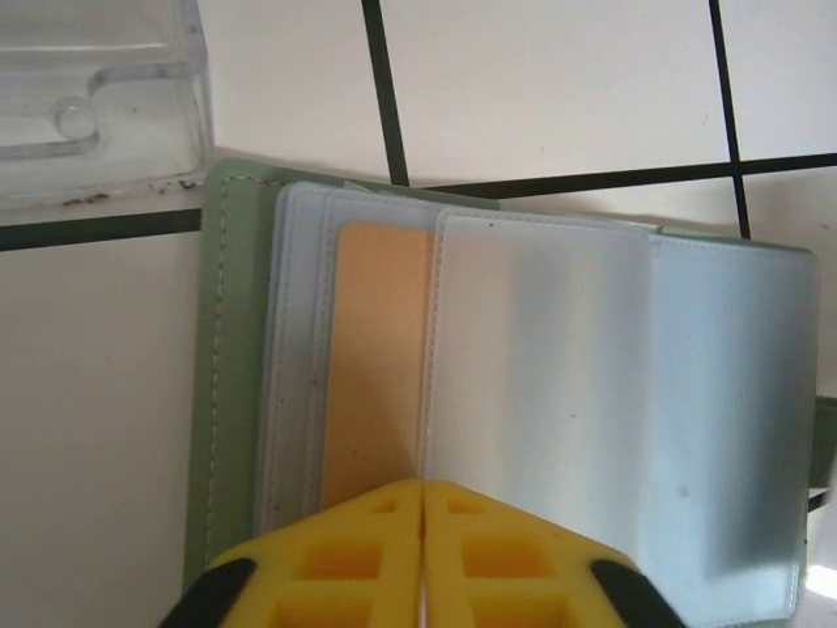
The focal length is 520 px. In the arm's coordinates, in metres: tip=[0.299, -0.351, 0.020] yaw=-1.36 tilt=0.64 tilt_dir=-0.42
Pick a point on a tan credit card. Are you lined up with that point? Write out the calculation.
Tan credit card: pixel (379, 366)
Where the gripper would land if lowered vertically: (401, 489)
Error right in the picture ≈ -0.008 m
Error up in the picture ≈ 0.025 m
Picture right, in the arm's axes = (cos(yaw), sin(yaw)) = (cos(-1.36), sin(-1.36)) = (0.209, -0.978)
Picture up, in the arm's axes = (-sin(yaw), cos(yaw)) = (0.978, 0.209)
Move = error right × picture right + error up × picture up = -0.008 × (0.209, -0.978) + 0.025 × (0.978, 0.209) = (0.023, 0.013) m
Target = tip + move = (0.299, -0.351) + (0.023, 0.013) = (0.322, -0.338) m
Distance to move = √(0.023² + 0.013²) = 0.026 m
Lined up (within 0.02 m)? 0.026 ≥ 0.02, so no
